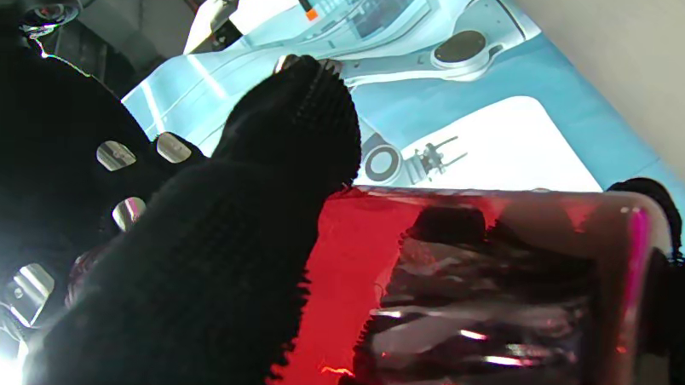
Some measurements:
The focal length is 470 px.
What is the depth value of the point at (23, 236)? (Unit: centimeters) That's 18.1 cm.
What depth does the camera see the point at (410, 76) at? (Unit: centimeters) 85.4 cm or so.
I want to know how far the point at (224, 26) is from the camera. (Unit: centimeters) 200.3 cm or so.
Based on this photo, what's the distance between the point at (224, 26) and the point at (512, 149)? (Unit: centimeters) I'd say 161.3 cm.
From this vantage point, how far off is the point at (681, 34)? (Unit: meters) That's 0.335 m.
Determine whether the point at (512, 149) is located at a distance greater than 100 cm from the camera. No
